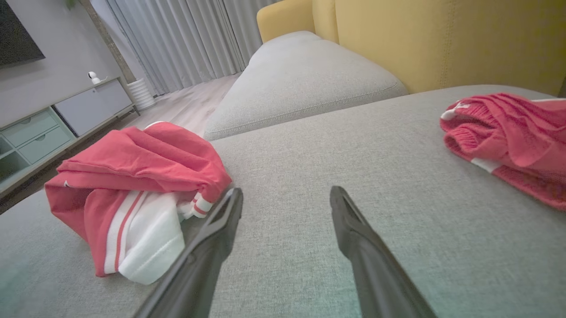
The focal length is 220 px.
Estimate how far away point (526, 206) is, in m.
0.15
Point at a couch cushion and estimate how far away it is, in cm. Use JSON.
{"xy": [305, 78], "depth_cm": 61.4}
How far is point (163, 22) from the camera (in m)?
3.05
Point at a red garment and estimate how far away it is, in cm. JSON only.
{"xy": [160, 159], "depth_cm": 19.8}
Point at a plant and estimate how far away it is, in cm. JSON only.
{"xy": [128, 75], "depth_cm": 284.1}
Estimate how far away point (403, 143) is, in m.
0.24
